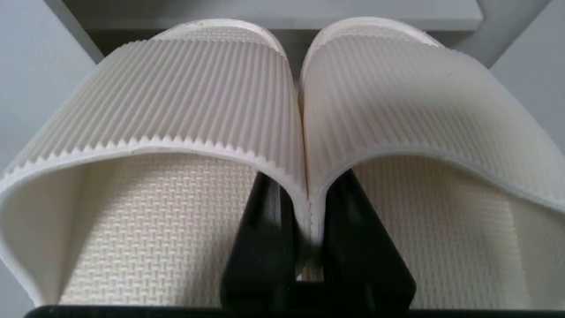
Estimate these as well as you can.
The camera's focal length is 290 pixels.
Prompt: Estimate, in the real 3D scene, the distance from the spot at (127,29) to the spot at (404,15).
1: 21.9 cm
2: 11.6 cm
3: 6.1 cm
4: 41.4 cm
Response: 1

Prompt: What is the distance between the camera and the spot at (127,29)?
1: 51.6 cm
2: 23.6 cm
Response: 2

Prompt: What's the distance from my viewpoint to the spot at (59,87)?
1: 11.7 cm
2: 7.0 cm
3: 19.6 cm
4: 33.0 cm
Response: 3

